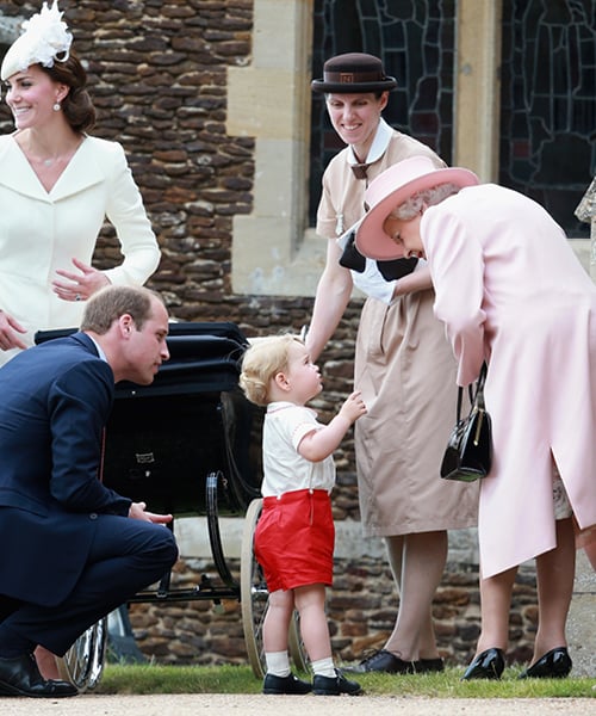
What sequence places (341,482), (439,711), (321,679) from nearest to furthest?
(439,711), (321,679), (341,482)

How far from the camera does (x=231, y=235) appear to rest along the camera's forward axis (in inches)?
784

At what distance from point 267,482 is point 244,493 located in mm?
1086

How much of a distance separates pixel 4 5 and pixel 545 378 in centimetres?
1026

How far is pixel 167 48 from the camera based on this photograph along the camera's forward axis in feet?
65.1

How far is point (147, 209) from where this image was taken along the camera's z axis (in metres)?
19.8

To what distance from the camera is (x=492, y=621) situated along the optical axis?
1025cm

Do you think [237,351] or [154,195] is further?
[154,195]

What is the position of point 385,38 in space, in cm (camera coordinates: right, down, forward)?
(55, -199, 2093)

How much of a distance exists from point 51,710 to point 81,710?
3.3 inches

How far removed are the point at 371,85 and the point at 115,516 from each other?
240cm

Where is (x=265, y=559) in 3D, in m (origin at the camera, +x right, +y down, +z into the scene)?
(-0.11, 0.65, 10.80)

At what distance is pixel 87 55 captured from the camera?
64.9 ft

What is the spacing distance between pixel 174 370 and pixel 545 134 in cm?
994

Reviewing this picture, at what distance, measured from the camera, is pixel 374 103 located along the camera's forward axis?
12.1m

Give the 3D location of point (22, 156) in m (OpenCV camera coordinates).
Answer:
(-0.97, -0.70, 11.78)

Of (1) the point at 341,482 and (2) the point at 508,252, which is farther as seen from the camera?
(1) the point at 341,482

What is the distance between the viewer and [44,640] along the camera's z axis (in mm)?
10068

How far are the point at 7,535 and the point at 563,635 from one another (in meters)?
1.92

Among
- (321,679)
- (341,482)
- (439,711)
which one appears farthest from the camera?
(341,482)

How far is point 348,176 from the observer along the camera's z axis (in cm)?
1225

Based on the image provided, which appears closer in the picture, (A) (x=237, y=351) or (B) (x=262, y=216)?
(A) (x=237, y=351)

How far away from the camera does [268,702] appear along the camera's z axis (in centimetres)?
964
